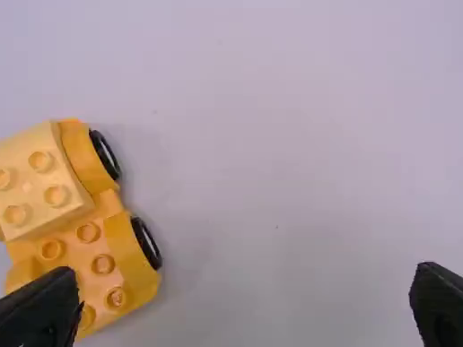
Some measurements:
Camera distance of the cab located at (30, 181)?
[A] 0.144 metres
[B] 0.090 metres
[A] 0.144 metres
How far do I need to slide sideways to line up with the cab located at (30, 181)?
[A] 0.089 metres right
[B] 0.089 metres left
[B] 0.089 metres left
